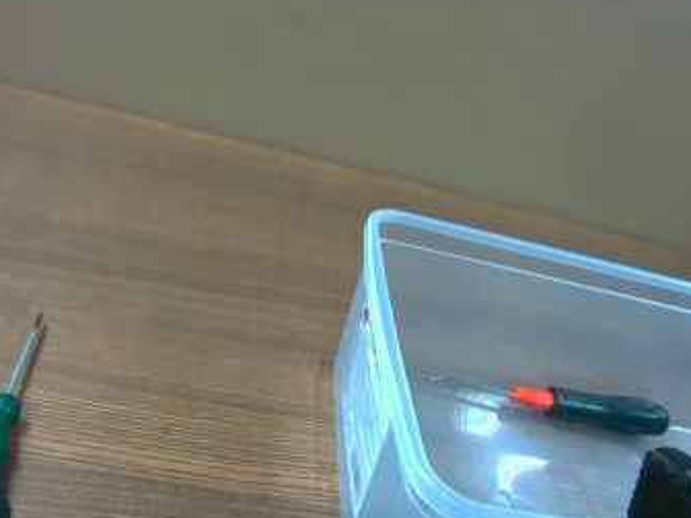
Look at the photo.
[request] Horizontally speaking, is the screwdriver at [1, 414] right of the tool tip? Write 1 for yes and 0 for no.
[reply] 0
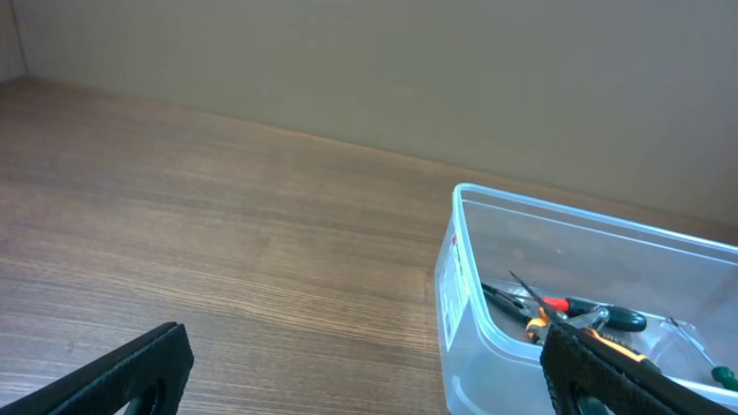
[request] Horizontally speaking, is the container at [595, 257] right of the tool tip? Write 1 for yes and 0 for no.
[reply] 1
